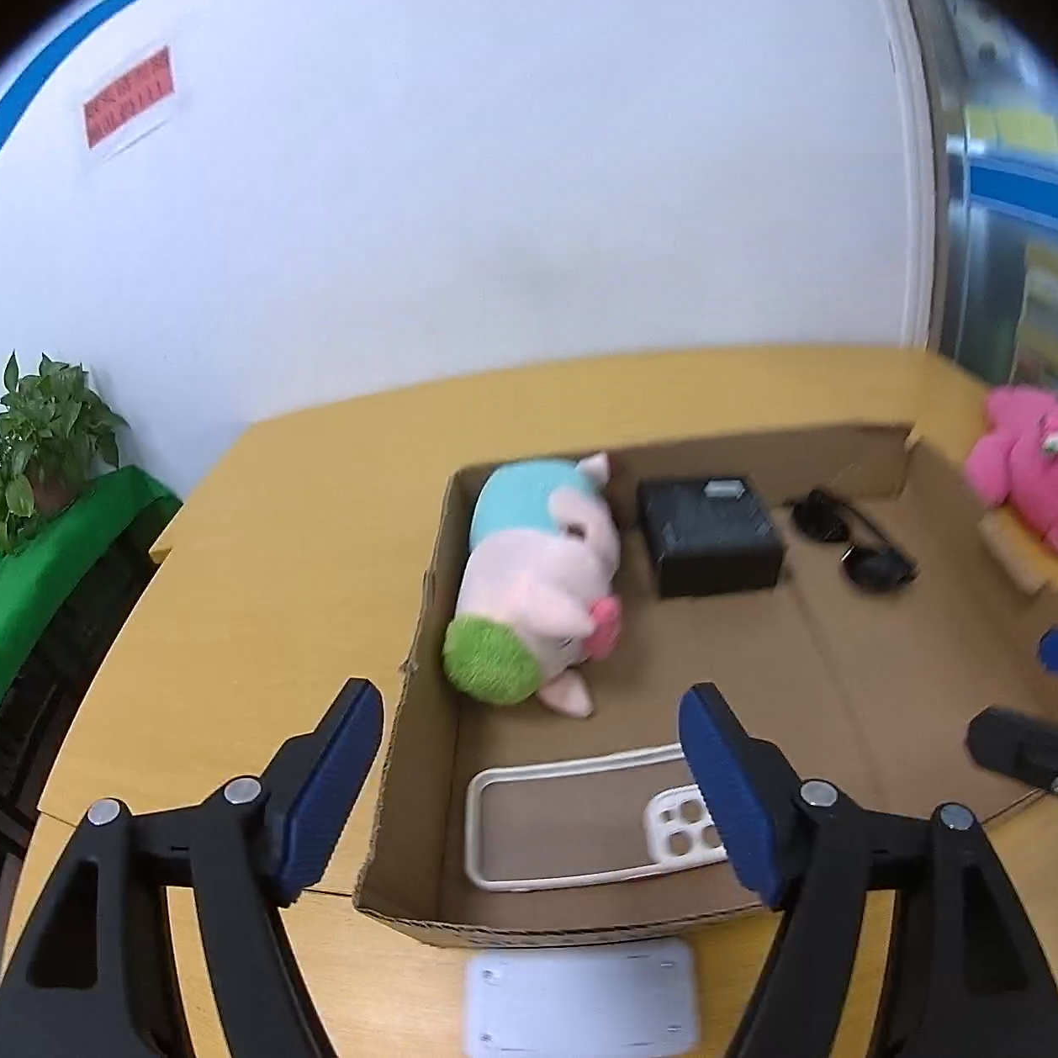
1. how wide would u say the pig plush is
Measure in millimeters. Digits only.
92
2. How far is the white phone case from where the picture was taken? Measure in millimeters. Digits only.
260
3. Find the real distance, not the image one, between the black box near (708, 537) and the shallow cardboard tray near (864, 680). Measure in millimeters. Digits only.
154
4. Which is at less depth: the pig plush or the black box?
pig plush
